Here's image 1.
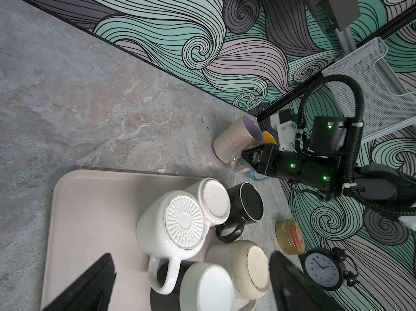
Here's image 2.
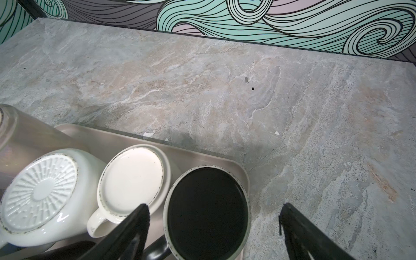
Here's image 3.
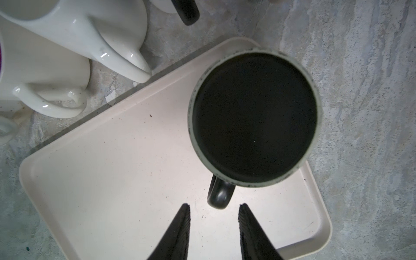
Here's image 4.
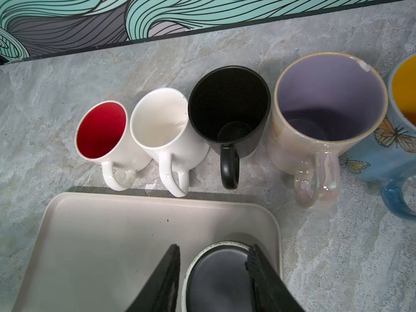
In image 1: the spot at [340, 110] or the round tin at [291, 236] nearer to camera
the round tin at [291, 236]
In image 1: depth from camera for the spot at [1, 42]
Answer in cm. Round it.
~26 cm
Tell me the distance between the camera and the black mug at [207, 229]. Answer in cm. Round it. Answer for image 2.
~12 cm
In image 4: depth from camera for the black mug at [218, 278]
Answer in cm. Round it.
~14 cm
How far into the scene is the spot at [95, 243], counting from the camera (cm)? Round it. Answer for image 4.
~28 cm
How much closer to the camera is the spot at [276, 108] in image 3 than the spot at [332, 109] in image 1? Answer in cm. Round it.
65 cm
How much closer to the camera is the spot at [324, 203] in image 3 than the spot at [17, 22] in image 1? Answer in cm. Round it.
10 cm
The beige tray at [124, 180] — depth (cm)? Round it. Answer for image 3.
~21 cm
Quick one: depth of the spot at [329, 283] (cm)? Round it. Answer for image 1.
~55 cm
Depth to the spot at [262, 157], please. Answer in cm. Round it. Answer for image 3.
~9 cm
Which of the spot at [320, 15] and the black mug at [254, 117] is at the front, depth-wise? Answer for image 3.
the black mug at [254, 117]
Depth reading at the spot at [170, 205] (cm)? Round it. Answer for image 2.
~13 cm
